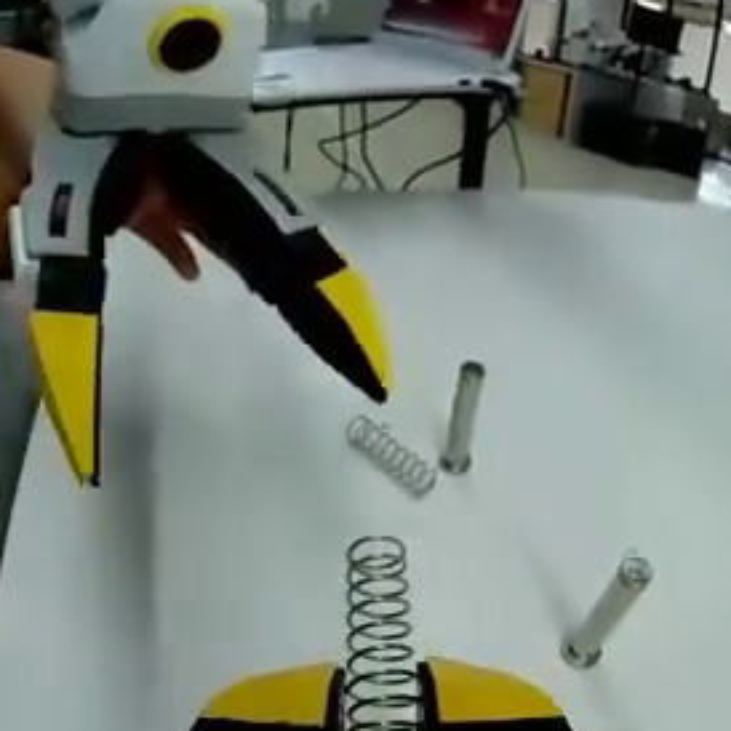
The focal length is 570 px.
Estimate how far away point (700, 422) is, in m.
0.319
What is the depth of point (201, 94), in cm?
17.6
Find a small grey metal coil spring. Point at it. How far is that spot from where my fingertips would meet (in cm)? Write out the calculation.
Where the fingertips would meet: pixel (377, 675), depth: about 12.5 cm
Small grey metal coil spring: pixel (372, 436), depth: about 28.4 cm
Forward = object depth - fingertip depth = 28.4 - 12.5 = 15.9 cm
Right of the fingertips: about 0.2 cm
Down from the fingertips: about -5.2 cm
Straight-line distance = sqrt(forward^2 + right^2 + down^2) = sqrt(15.9^2 + 0.2^2 + (-5.2)^2) = 16.7 cm
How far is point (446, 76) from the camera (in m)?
0.462
